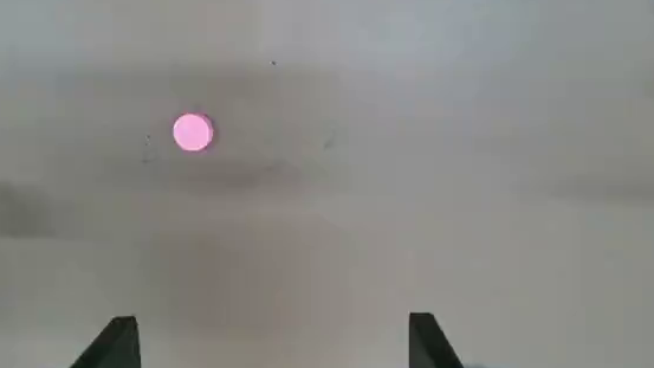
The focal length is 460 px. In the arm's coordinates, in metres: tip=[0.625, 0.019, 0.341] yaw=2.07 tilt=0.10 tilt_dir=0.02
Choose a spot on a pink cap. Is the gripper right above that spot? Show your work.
Pink cap: pixel (192, 133)
Going straight down, the gripper lands at: (310, 145)
Offset right in the image ~ -0.122 m
Offset up in the image ~ 0.015 m
Image right, in the arm's axes = (cos(yaw), sin(yaw)) = (cos(2.07), sin(2.07)) = (-0.479, 0.878)
Image up, in the arm's axes = (-sin(yaw), cos(yaw)) = (-0.878, -0.479)
Move = offset right * image right + offset up * image up = -0.122 * (-0.479, 0.878) + 0.015 * (-0.878, -0.479) = (0.045, -0.114) m
New position = tip + move = (0.625, 0.019) + (0.045, -0.114) = (0.670, -0.095) m
Distance to move = sqrt(0.045**2 + (-0.114)**2) = 0.123 m
Lined up (within 0.02 m)? 0.123 >= 0.02, so no
